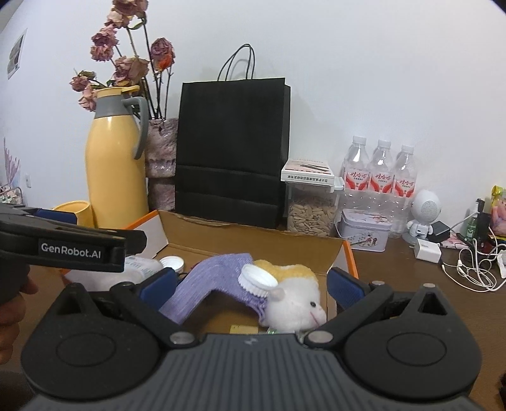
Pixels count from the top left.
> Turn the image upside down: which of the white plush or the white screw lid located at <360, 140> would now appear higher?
the white plush
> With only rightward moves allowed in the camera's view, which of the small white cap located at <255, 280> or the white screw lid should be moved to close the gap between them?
the small white cap
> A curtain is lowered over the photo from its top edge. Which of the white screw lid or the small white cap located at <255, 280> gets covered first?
the white screw lid
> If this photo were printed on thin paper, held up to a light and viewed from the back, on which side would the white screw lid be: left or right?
left
